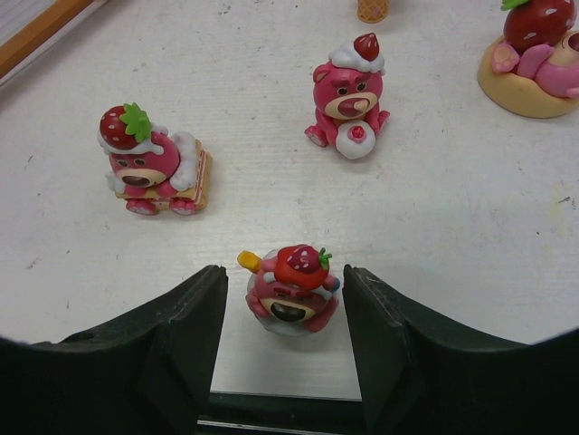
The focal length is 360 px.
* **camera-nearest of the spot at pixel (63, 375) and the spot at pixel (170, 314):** The spot at pixel (63, 375)
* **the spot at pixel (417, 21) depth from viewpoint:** 0.246m
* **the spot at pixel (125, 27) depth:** 0.281m
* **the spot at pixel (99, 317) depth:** 0.208m
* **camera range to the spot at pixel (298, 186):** 0.218m
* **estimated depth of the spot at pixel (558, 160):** 0.202m
